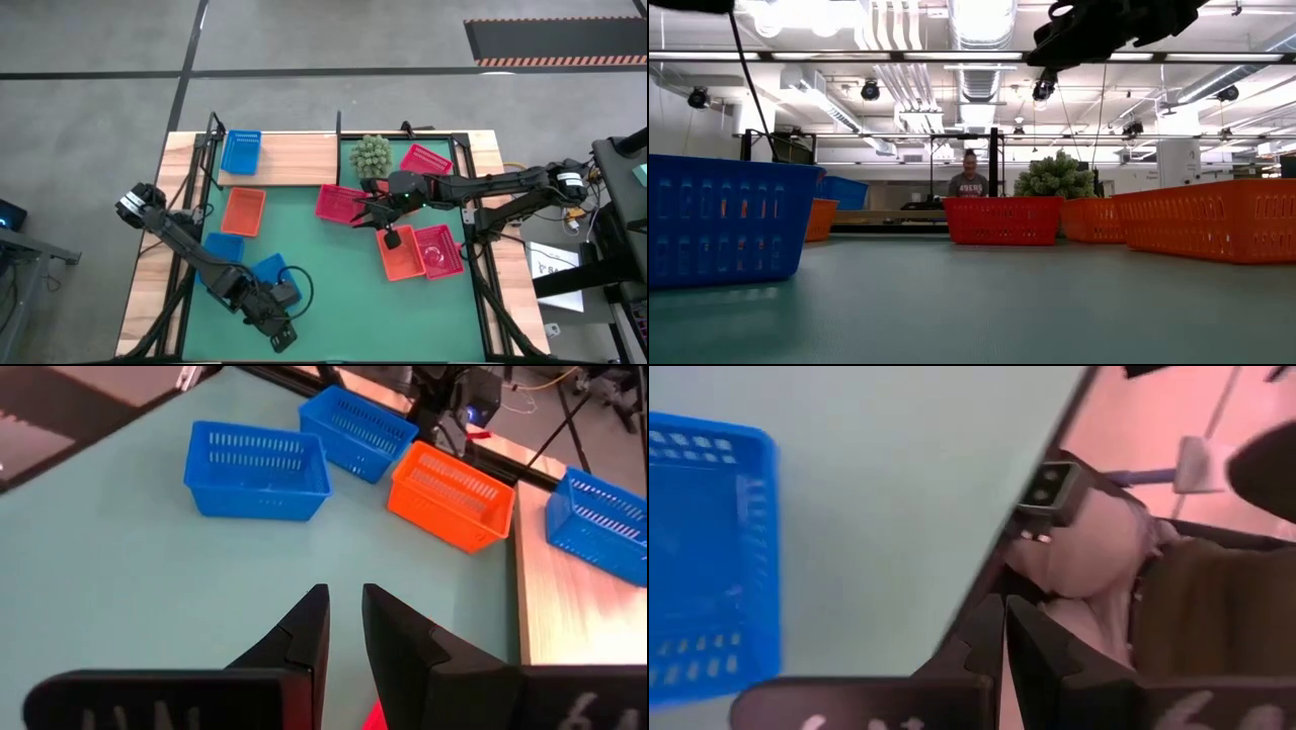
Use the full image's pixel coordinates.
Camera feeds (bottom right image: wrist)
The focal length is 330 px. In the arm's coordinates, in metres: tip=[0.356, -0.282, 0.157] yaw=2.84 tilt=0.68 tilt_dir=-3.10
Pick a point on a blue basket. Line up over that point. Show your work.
Blue basket: at (699, 558)
Where the gripper would land: (861, 556)
Offset right in the image ≈ -0.087 m
Offset up in the image ≈ 0.006 m
Image right, in the arm's axes = (cos(yaw), sin(yaw)) = (cos(2.84), sin(2.84)) = (-0.955, 0.297)
Image up, in the arm's axes = (-sin(yaw), cos(yaw)) = (-0.297, -0.955)
Move = offset right · image right + offset up · image up = -0.087 · (-0.955, 0.297) + 0.006 · (-0.297, -0.955) = (0.081, -0.032) m
New position = tip + move = (0.356, -0.282) + (0.081, -0.032) = (0.437, -0.314) m
Distance to move = √(0.081² + (-0.032)²) = 0.087 m
Already lined up (within 0.02 m)? 0.087 ≥ 0.02, so no
